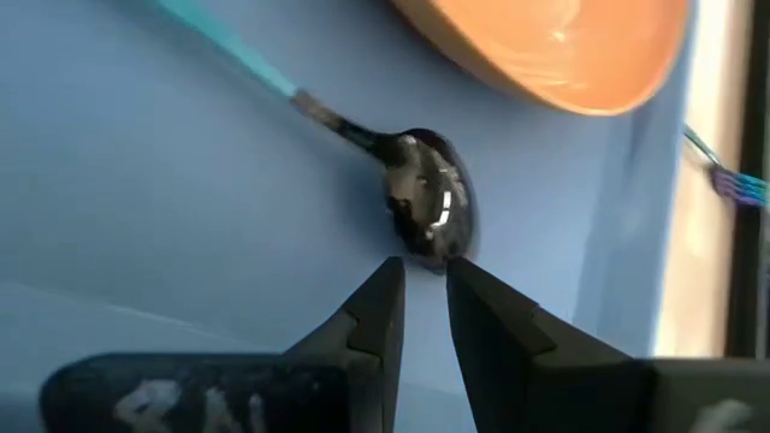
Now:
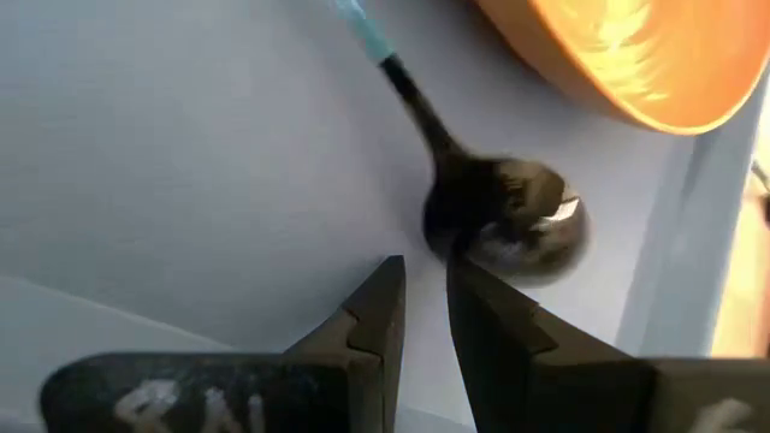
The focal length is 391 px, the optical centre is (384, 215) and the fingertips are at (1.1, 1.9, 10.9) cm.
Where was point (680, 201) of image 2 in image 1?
[625, 178]
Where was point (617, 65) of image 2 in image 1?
[540, 60]
